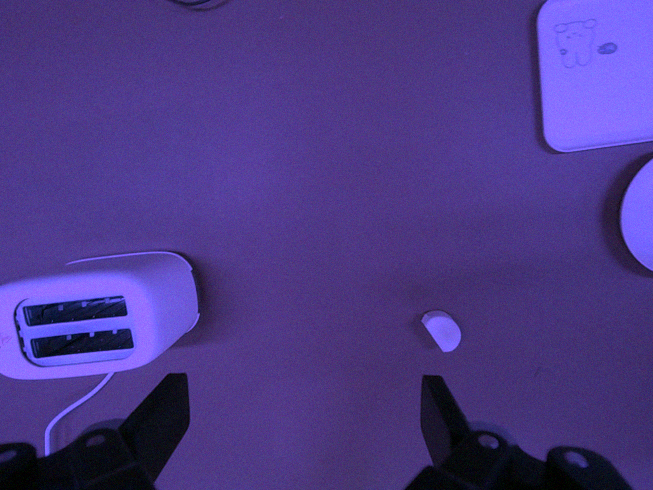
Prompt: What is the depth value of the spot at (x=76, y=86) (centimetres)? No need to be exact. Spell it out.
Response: sixty centimetres

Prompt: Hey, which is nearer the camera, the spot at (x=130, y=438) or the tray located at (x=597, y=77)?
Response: the spot at (x=130, y=438)

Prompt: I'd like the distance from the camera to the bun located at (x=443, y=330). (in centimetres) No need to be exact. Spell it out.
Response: sixty centimetres

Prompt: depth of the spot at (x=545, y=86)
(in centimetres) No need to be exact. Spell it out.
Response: fifty-eight centimetres

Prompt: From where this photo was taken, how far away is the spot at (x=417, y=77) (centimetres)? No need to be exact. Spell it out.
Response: fifty-eight centimetres

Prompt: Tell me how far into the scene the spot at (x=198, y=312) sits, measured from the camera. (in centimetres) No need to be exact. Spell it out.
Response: sixty-three centimetres

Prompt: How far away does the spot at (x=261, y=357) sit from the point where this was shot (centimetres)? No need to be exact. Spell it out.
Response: sixty-five centimetres

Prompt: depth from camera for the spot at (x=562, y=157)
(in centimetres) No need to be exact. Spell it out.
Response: sixty centimetres

